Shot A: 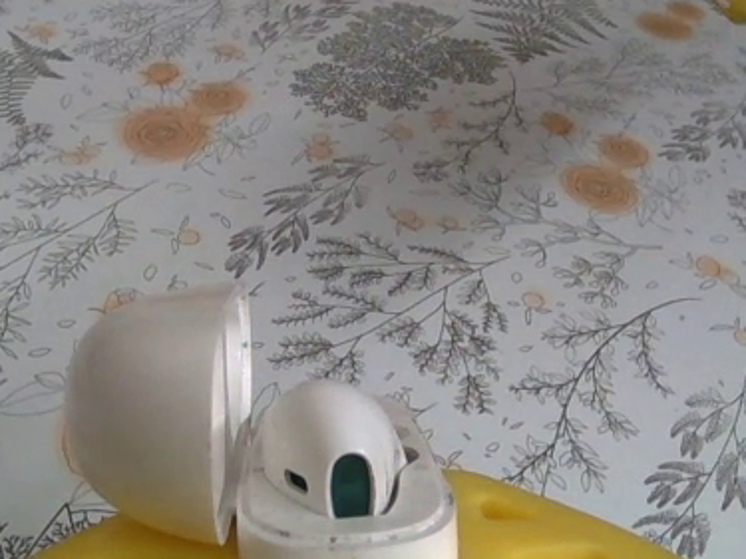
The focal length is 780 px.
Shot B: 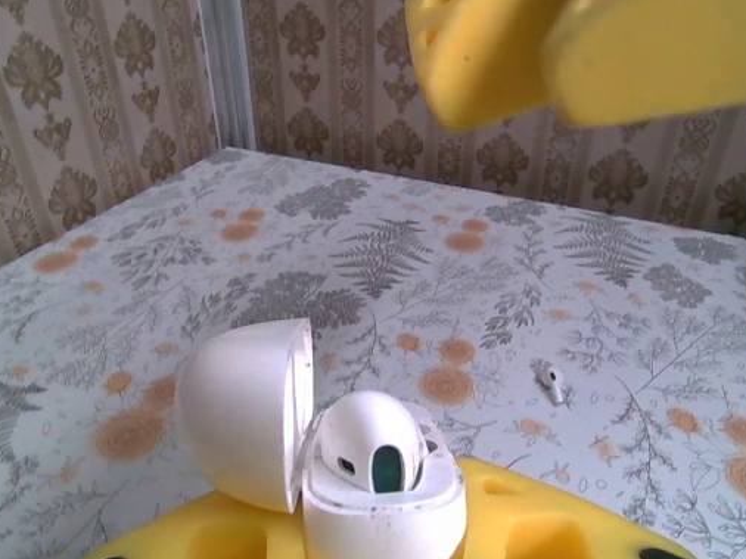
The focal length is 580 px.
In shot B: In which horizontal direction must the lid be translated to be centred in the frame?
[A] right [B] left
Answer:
A
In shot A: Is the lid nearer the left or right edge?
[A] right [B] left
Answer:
B
